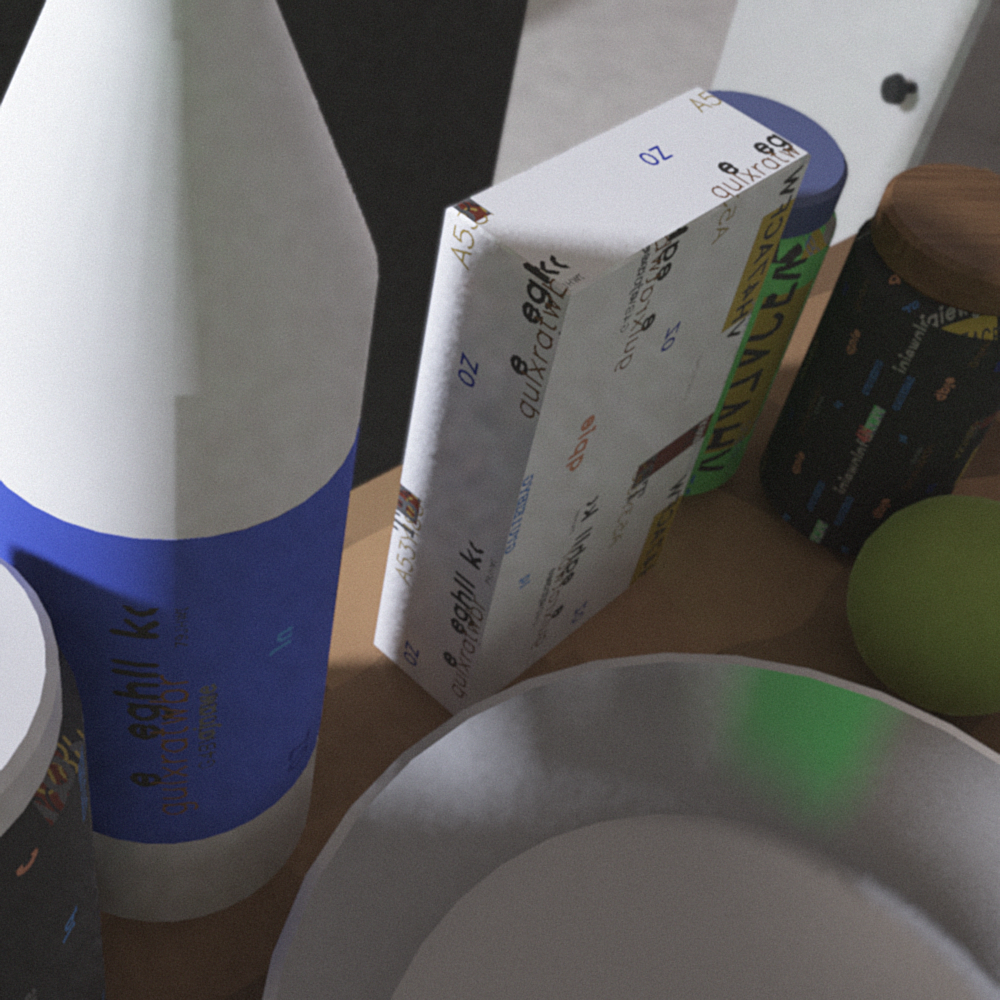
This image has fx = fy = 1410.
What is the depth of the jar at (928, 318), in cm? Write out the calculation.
Physical size ≈ 13.3 cm
Endpoints: (831, 548), (991, 172)
Size in the image = √((991 - 831)² + (548 - 172)²) = 409 px
Depth = focal length × physical size / size in the image = 1410 × 13.3 / 409 = 45.9 cm
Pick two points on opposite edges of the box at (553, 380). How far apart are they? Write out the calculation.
Physical size ≈ 18.1 cm
Endpoints: (433, 696), (658, 106)
Size in the image = √((658 - 433)² + (696 - 106)²) = 631 px
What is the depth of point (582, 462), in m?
0.367
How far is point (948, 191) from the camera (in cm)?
43.1
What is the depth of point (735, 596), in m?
0.473
